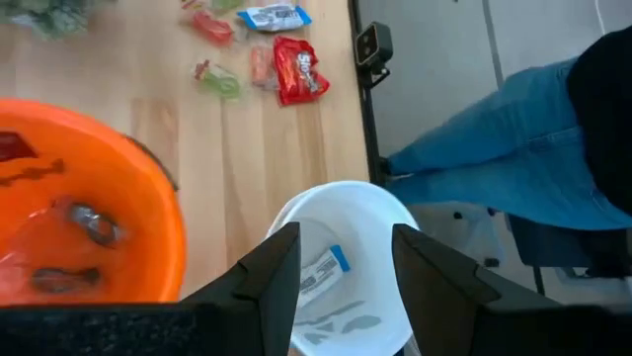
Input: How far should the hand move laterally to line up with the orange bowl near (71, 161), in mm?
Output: Compared with the fingertips, the orange bowl near (71, 161) sits off to the side by 179 millimetres left.
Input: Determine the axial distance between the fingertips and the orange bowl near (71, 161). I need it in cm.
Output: To be level with the orange bowl near (71, 161), the gripper must still advance 11.0 centimetres.
